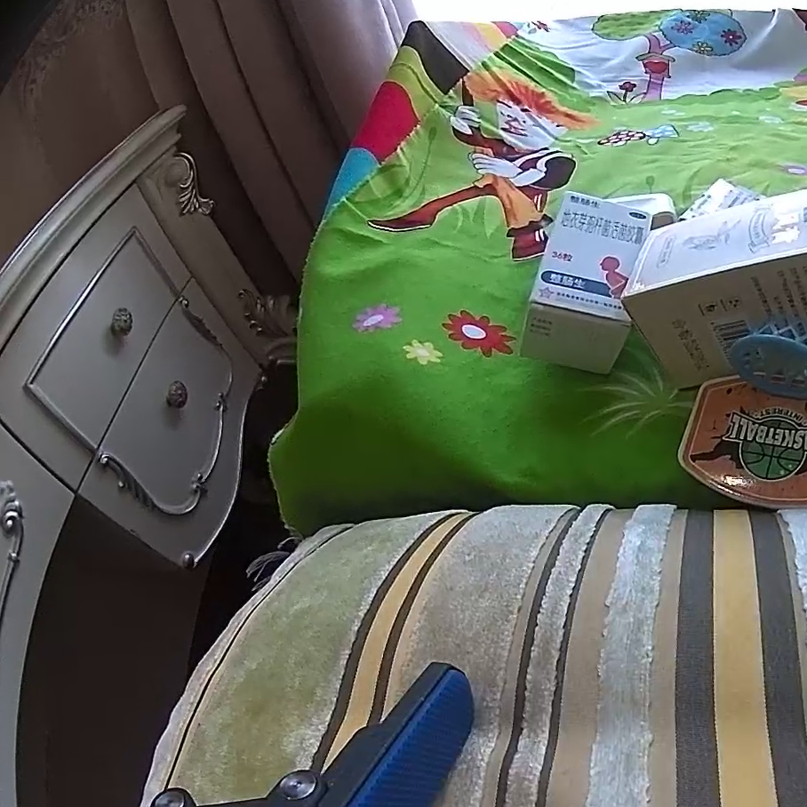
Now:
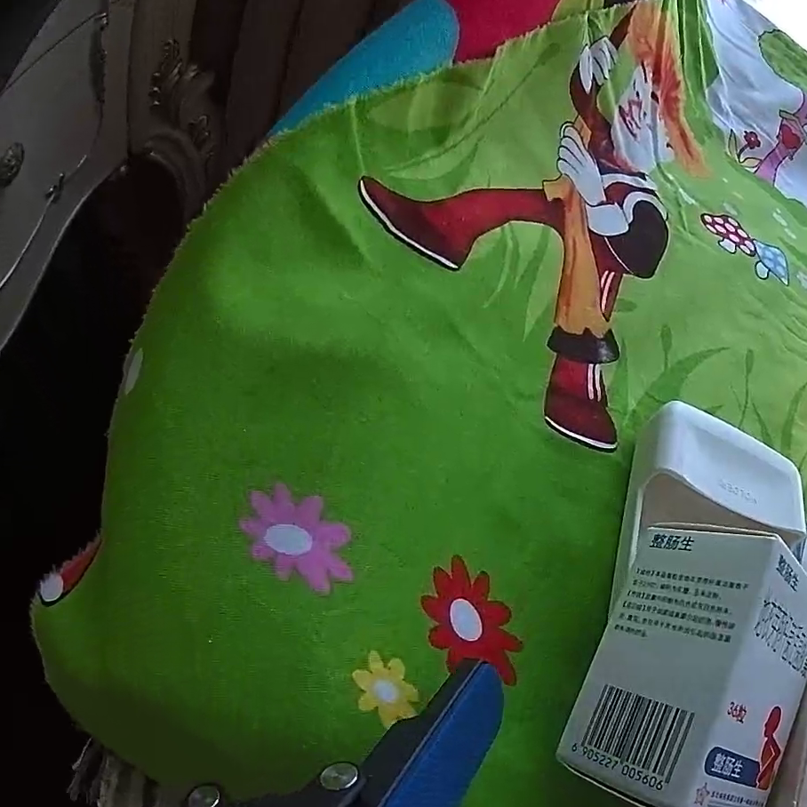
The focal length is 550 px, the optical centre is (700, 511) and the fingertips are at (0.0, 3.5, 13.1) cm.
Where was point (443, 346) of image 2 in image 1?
[432, 249]
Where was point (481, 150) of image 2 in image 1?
[427, 188]
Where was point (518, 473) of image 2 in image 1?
[500, 281]
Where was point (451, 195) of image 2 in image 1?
[418, 208]
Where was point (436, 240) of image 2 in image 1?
[416, 223]
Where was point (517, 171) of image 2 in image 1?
[454, 186]
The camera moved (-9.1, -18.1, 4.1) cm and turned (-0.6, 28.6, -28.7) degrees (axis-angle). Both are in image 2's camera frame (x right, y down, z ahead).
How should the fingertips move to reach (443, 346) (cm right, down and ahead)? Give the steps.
Same point in image 1: (432, 249)
Lens distortion: too large to triangulate
Estimated depth ~ 12.6 cm
Right of the camera ~ -6.6 cm
Down from the camera ~ -4.3 cm
Offset = (right, down, depth) - fingertips = (-6.6, -4.3, 12.6) - (0.0, 3.5, 13.1) = (-6.6, -7.8, -0.5) cm
If I closed now, would that point be between the fingertips? no
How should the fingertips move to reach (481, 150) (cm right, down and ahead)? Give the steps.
Same point in image 1: (427, 188)
Lens distortion: too large to triangulate
Estimated depth ~ 14.5 cm
Right of the camera ~ -7.4 cm
Down from the camera ~ -12.2 cm
Offset = (right, down, depth) - fingertips = (-7.4, -12.2, 14.5) - (0.0, 3.5, 13.1) = (-7.4, -15.7, 1.4) cm
If I closed now, would that point be between the fingertips? no
